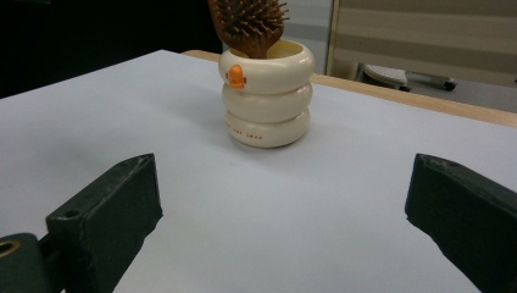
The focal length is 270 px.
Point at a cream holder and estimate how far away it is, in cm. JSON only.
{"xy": [266, 88], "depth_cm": 25.4}
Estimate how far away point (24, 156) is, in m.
0.301
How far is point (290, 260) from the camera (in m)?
0.190
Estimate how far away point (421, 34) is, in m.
1.183
